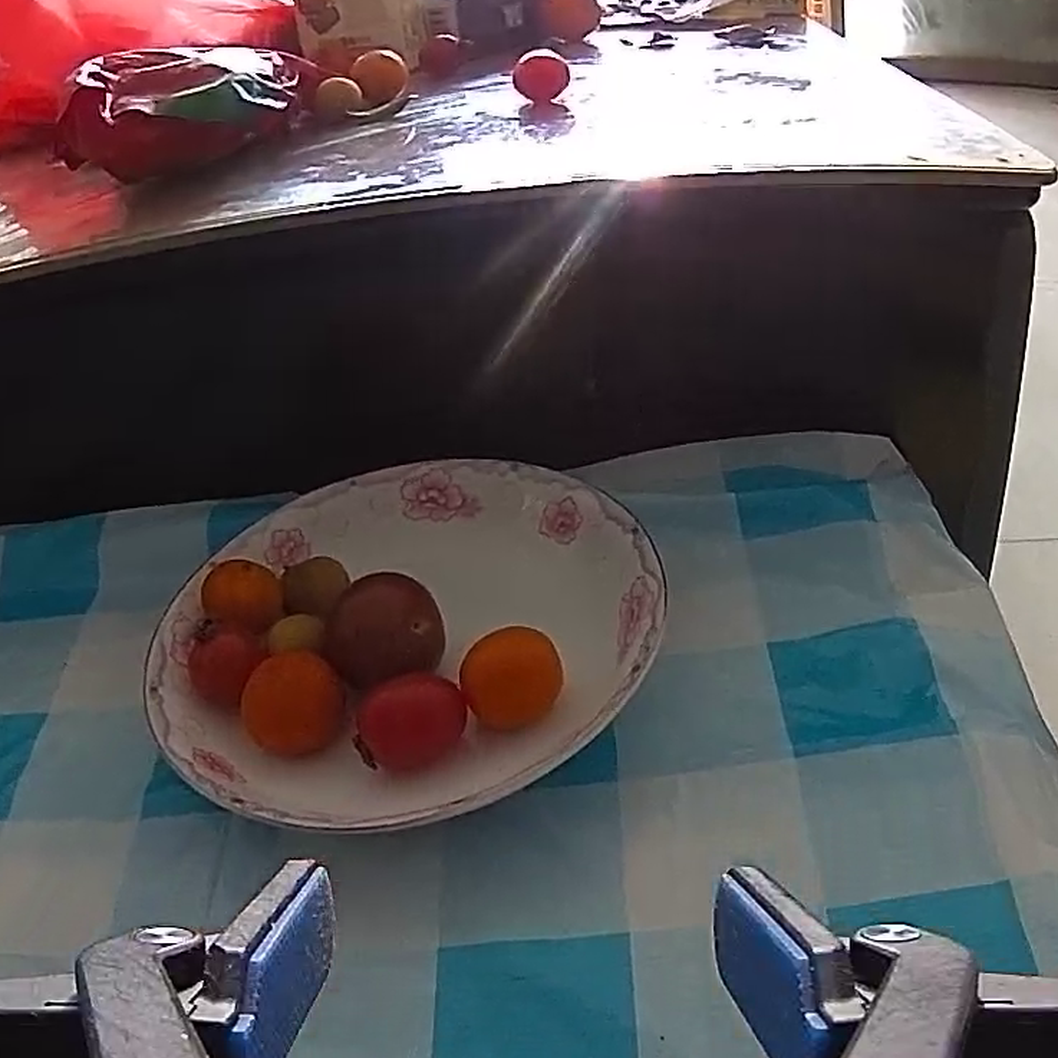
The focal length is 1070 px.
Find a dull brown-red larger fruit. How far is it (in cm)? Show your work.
Position in the image: (385, 625)
Edges: (325, 645), (438, 611)
Apparent span = sqrt((438 - 325)^2 + (645 - 611)^2) = 118 px
Actual span: about 3.9 cm
Distance from the camera = focal length * actual span / apparent span = 1070 * 3.9 / 118 = 35.4 cm
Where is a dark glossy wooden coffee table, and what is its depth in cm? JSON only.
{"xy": [669, 147], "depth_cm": 38.4}
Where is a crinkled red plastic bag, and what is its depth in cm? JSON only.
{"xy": [66, 3], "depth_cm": 59.8}
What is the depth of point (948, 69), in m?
2.296
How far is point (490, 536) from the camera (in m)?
0.407
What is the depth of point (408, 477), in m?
0.416
